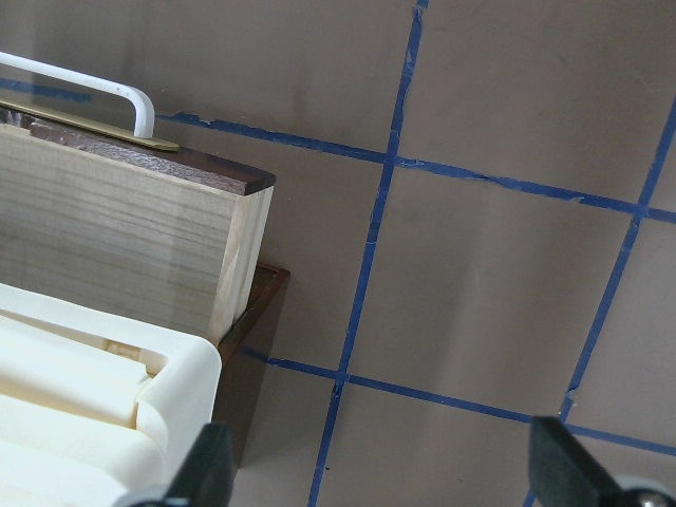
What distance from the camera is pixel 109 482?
216mm

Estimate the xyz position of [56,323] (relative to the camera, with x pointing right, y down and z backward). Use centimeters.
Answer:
(-16.7, 4.3, -28.3)

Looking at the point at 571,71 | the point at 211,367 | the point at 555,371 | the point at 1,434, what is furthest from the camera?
the point at 555,371

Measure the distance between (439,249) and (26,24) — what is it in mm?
463

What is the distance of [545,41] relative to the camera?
0.427 metres

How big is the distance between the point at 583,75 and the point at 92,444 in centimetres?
45.9

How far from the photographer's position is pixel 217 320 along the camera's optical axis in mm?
341

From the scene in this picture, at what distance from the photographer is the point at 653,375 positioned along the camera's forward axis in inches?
19.57

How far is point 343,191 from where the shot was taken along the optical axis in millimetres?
482

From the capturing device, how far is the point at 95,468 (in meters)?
0.216

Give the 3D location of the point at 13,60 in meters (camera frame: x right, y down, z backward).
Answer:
(-0.222, -0.127, -0.324)

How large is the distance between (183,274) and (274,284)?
104 mm

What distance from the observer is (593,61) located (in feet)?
1.401

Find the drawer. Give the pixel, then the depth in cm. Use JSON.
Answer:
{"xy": [127, 244], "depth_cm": 38.5}

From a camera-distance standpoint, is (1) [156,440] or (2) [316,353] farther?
(2) [316,353]

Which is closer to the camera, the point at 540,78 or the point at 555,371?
the point at 540,78

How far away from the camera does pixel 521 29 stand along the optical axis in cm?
42.7

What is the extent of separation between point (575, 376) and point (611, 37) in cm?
32.7
